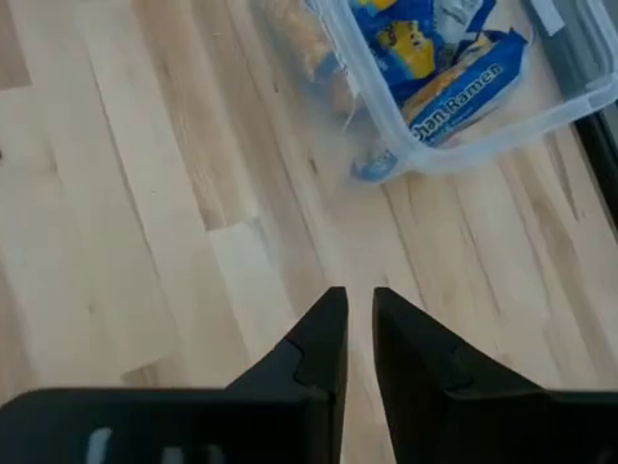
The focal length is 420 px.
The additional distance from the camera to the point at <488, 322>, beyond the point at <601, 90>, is 120 mm.
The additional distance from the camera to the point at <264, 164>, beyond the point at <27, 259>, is 55 mm.
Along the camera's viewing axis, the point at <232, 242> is 329 mm out.
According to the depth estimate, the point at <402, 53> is 304 mm from the camera.
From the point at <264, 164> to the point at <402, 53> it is 135 mm.
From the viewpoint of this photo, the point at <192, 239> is 322 mm away.
